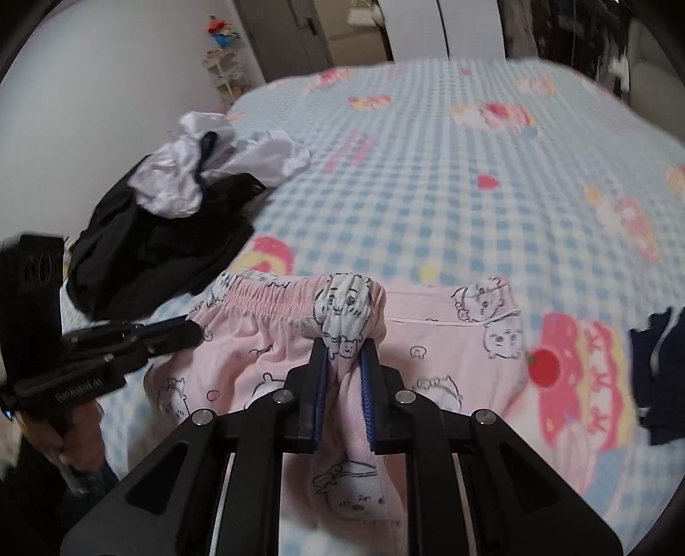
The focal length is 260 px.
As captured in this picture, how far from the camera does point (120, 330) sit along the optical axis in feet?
0.50

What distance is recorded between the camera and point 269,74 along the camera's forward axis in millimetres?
2049

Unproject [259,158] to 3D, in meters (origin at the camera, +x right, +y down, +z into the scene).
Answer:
(-0.130, -0.196, 0.380)

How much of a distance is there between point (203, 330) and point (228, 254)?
0.17m

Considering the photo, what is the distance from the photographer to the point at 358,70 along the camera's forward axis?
74.4 cm

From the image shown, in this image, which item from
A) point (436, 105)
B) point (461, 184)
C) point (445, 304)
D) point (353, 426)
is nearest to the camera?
point (353, 426)

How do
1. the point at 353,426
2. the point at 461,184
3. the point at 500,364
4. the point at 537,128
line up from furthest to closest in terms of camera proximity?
the point at 537,128, the point at 461,184, the point at 500,364, the point at 353,426

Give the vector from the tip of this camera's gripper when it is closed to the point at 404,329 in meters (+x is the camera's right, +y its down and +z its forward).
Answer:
(0.048, 0.001, 0.062)

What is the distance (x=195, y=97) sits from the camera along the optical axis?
1.63 m

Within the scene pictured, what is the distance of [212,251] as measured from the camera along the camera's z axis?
32.4cm

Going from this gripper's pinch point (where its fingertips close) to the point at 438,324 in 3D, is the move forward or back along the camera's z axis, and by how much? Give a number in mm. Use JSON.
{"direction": "forward", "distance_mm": 58}

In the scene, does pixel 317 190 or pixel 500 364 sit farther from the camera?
pixel 317 190

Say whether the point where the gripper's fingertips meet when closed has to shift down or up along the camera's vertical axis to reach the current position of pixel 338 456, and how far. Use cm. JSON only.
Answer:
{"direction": "down", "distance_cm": 4.5}

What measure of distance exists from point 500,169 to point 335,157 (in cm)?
27.4

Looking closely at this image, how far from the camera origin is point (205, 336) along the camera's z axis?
0.561 ft

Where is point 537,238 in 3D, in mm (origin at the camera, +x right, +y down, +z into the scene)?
(206, -42, 214)

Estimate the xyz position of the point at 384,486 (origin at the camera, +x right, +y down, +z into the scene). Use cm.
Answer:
(1.8, 8.5, 8.2)

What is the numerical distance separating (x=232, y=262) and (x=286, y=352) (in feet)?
0.65

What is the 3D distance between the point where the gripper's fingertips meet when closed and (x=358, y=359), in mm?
15

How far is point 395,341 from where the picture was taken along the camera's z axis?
0.19 metres

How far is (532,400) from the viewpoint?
0.13m

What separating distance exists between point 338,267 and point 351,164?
22.2 centimetres

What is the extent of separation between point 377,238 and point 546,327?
0.19 m

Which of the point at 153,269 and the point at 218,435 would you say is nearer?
the point at 218,435

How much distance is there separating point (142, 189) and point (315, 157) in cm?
30.5

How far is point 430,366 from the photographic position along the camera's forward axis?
168 millimetres

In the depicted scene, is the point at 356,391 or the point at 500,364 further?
the point at 500,364
